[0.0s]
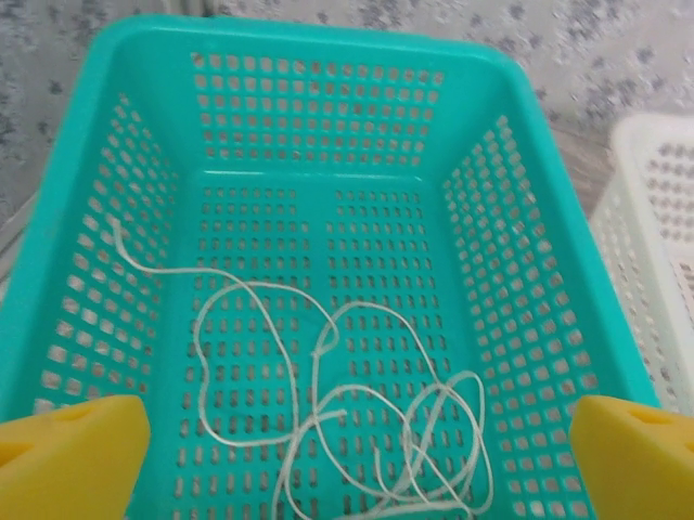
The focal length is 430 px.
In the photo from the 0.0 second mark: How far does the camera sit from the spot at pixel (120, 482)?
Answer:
It's about 8.5 cm away.
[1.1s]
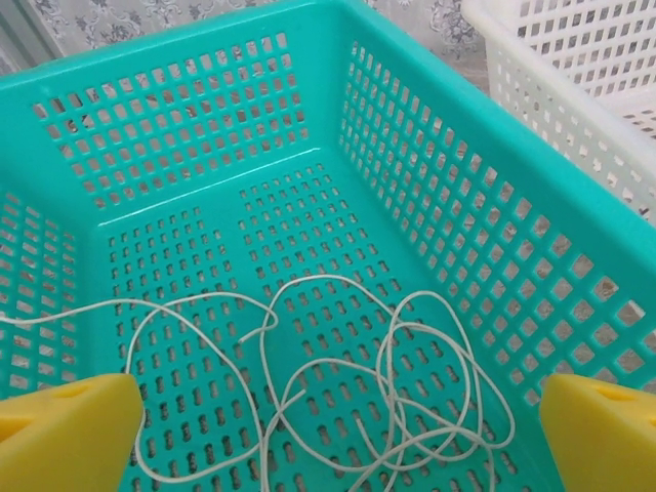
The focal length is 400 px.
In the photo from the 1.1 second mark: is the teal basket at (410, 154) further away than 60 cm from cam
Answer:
no
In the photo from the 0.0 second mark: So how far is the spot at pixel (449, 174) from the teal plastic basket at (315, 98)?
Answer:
Somewhere around 11.7 cm.
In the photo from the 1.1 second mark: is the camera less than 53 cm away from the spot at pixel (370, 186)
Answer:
yes
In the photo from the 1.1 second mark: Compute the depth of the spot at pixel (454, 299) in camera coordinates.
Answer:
21.7 cm, roughly.
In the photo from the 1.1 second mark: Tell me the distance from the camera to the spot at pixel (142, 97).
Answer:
The depth is 26.0 cm.
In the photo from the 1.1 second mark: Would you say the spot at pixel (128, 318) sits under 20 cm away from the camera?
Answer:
no
